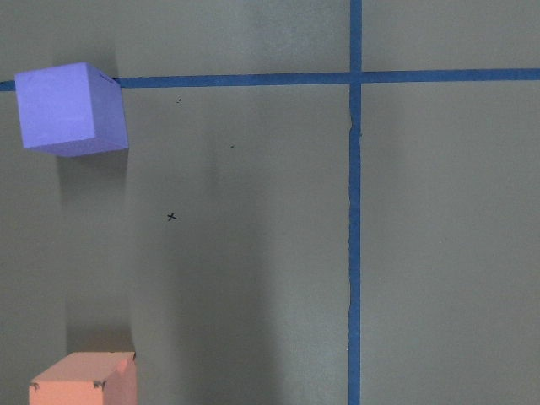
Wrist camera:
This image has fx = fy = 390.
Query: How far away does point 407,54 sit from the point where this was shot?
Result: 343mm
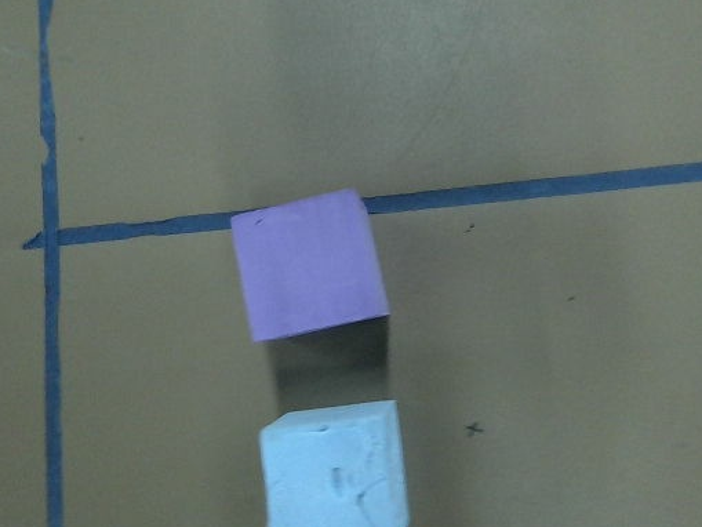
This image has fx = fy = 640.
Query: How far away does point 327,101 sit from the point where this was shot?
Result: 317mm
